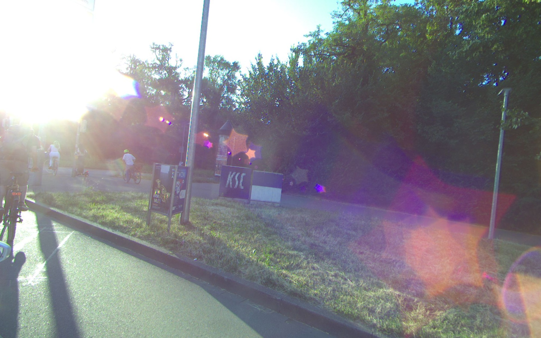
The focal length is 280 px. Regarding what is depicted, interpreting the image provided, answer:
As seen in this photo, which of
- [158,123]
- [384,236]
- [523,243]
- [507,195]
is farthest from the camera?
[158,123]

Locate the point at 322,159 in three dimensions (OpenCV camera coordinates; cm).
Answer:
(309, -103, 1680)

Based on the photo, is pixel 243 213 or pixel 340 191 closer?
pixel 243 213

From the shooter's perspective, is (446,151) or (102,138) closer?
(446,151)

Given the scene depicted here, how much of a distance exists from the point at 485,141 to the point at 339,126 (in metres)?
6.72

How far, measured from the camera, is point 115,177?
57.5 ft

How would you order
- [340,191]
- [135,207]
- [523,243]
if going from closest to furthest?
1. [135,207]
2. [523,243]
3. [340,191]

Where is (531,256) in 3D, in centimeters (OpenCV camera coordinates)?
(607, 180, 650)

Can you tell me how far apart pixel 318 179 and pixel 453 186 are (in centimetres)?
672

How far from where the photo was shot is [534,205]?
11.5 m

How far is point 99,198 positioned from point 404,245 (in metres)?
8.05

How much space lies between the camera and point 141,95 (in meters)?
43.5

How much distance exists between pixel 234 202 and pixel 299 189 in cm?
791

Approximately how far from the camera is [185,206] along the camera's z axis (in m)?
5.58

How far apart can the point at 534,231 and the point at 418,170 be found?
16.4 feet

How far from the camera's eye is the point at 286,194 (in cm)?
1732

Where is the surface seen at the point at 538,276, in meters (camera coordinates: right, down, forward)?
(4.80, 1.72, 5.00)

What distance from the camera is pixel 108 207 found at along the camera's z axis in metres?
7.00

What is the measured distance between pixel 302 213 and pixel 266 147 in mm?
12692

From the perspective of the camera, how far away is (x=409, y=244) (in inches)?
243

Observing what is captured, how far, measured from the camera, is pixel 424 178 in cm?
1392

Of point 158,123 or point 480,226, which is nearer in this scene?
point 480,226

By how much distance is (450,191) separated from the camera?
13.2 metres
